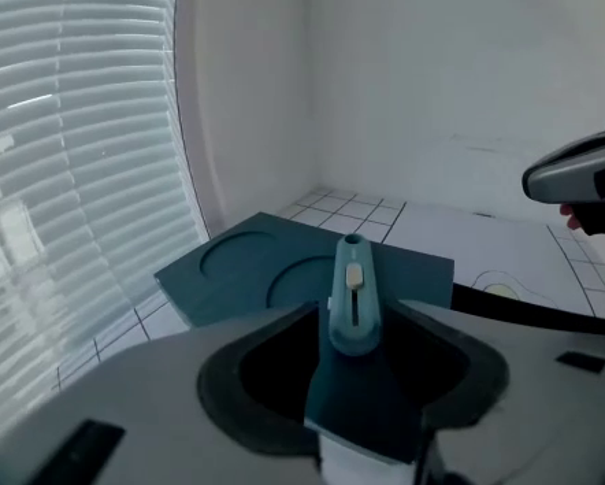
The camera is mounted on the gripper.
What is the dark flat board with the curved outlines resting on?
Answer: It is resting on the white surface with dark grid lines.
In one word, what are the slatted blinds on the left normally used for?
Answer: Shading
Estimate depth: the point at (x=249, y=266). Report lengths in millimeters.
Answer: It's roughly 184 millimetres from the lens.
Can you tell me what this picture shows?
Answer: A gripper's view of a small teal tool with a pale slider, in front of a dark teal board on a white surface marked with a grid, with window blinds to the left.
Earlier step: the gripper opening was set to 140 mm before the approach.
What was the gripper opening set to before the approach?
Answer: 140 mm
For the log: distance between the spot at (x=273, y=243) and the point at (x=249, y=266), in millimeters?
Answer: Best guess: 36 millimetres.
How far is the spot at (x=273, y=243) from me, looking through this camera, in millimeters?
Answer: Its depth is about 209 millimetres.
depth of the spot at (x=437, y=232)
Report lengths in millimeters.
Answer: Close to 285 millimetres.
